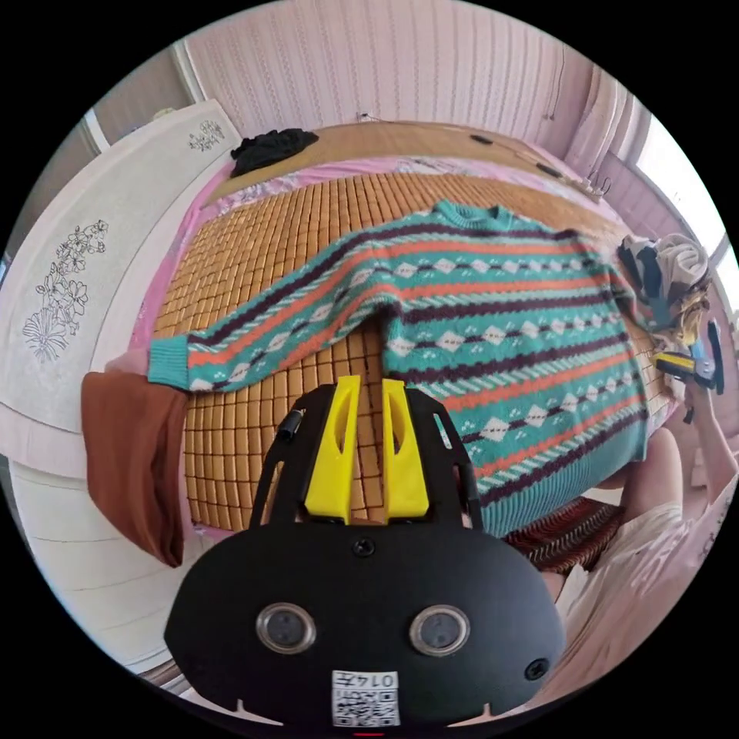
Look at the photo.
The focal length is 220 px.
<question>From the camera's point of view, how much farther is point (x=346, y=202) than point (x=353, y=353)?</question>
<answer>12.8 centimetres</answer>
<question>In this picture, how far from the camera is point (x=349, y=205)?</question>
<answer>43.9 centimetres</answer>
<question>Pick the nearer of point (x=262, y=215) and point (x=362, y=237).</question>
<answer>point (x=362, y=237)</answer>
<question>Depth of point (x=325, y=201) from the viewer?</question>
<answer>45.8 centimetres</answer>
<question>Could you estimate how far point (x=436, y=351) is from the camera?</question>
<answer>30.8 centimetres</answer>
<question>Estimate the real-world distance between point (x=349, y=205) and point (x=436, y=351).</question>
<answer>43.4 centimetres</answer>
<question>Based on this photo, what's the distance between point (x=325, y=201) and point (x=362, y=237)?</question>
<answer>24.4 centimetres</answer>
